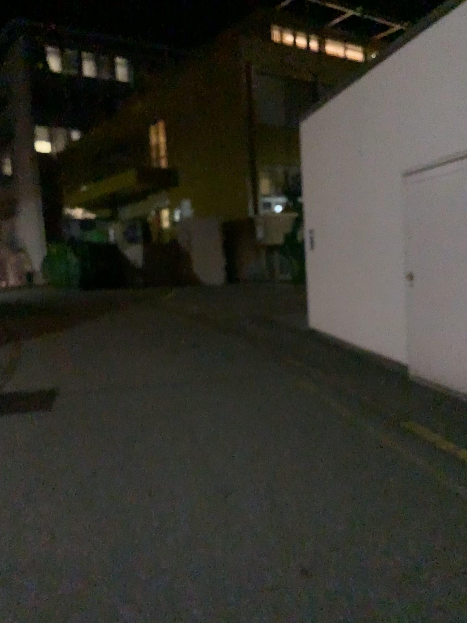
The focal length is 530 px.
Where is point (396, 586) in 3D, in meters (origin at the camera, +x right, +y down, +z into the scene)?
(0.71, 1.22, 2.28)

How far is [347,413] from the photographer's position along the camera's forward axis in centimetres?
454

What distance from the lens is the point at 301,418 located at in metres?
4.46

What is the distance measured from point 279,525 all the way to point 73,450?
178 centimetres

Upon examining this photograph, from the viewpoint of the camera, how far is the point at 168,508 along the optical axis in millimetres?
2988

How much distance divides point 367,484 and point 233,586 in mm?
1253

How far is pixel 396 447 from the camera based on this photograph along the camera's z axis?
149 inches

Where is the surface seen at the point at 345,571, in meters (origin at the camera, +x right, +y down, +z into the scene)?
(0.51, 1.21, 2.38)

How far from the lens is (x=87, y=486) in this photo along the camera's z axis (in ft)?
10.7

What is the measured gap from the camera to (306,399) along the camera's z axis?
4.98 metres

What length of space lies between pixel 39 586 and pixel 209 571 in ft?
2.48

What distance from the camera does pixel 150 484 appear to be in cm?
330

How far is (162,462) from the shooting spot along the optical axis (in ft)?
11.9

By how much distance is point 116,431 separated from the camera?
4.24 meters

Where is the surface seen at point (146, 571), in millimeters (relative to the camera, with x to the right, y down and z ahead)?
(-397, 1227, 2426)
